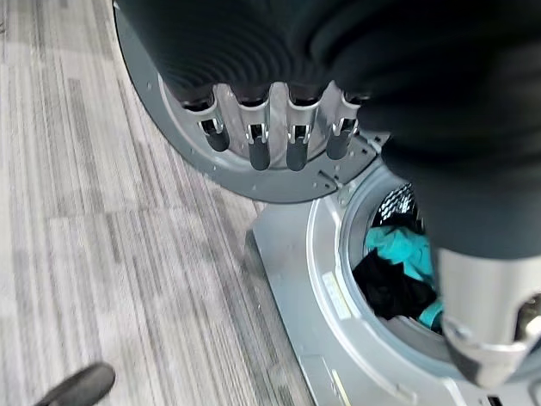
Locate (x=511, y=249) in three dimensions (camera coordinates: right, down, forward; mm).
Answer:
(82, 16, 90)

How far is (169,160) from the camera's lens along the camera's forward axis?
727mm

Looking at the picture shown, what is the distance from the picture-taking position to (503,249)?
0.298 ft

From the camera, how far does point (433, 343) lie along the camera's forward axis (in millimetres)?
392

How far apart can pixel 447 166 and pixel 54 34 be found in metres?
1.017

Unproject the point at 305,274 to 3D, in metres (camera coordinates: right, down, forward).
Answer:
(0.072, 0.147, 0.543)

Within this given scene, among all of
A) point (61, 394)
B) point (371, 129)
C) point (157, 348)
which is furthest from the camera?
point (157, 348)

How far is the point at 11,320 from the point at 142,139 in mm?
464

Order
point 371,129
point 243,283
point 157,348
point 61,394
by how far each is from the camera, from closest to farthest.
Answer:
point 371,129 → point 61,394 → point 157,348 → point 243,283

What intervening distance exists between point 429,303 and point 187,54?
1.622 ft

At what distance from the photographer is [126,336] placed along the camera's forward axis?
0.489 m

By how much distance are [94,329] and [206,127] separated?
1.565 ft

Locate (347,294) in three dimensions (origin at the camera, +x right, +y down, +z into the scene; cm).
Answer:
(14.2, 17.0, 49.0)

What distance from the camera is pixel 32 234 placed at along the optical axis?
1.638 ft

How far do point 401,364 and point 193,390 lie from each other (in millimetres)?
376

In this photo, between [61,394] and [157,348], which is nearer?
[61,394]

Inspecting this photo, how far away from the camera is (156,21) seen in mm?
65

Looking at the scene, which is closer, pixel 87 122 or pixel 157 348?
pixel 157 348

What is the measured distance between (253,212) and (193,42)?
715 millimetres

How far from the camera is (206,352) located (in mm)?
541

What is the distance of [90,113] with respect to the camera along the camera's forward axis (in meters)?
0.687

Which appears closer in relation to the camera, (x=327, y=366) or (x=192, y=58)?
(x=192, y=58)

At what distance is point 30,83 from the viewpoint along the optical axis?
0.647 m
